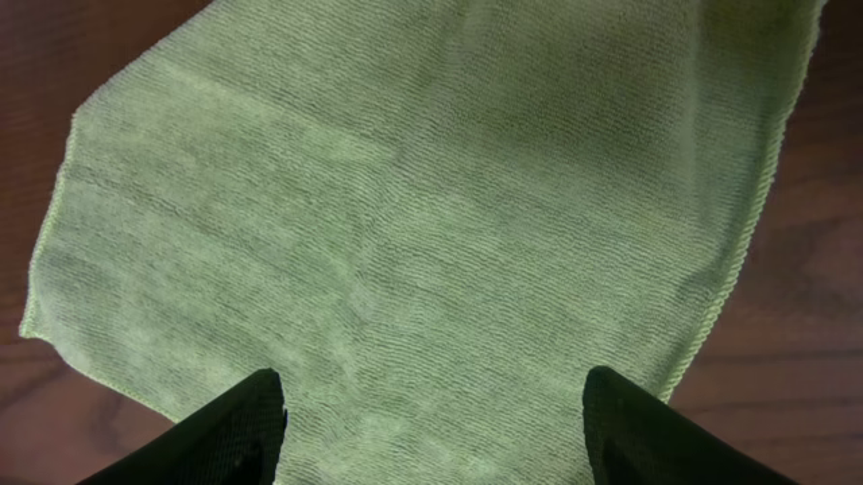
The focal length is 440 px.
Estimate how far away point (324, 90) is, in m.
0.19
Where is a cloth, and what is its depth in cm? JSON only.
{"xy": [409, 201], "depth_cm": 19.3}
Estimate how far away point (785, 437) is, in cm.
18.2
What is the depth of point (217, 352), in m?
0.21
